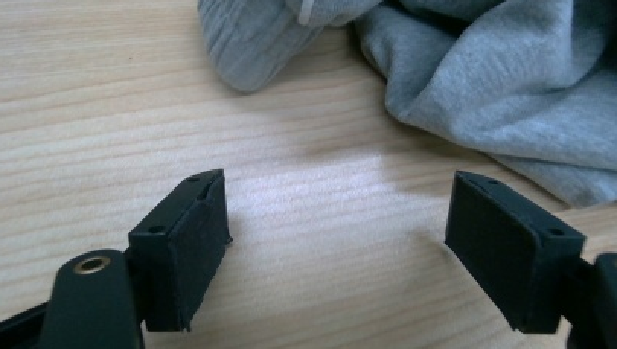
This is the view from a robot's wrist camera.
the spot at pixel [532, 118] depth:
10 centimetres
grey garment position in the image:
[503, 89]
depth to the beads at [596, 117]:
beads not visible
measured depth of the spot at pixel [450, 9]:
12 centimetres
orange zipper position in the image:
not in this picture
